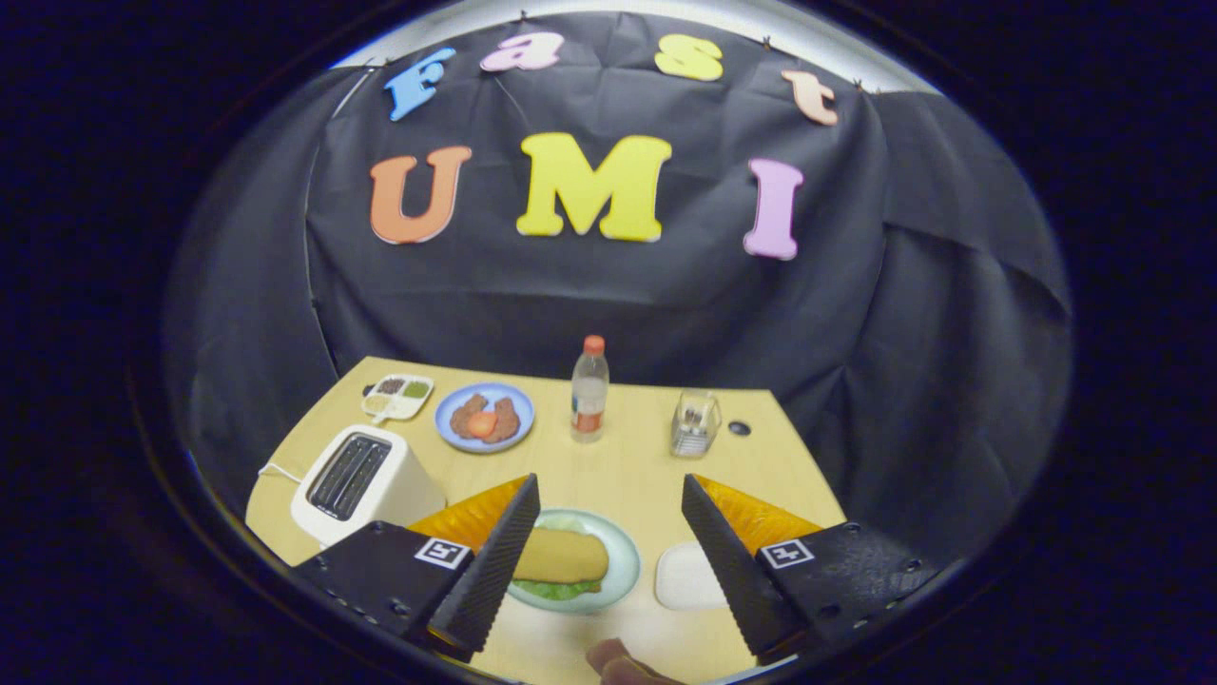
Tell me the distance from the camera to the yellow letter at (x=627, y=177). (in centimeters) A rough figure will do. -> 62 cm
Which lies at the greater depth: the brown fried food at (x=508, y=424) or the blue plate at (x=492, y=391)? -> the blue plate
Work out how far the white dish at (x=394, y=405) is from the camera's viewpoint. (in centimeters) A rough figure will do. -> 50 cm
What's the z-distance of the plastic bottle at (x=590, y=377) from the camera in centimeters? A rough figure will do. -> 48 cm
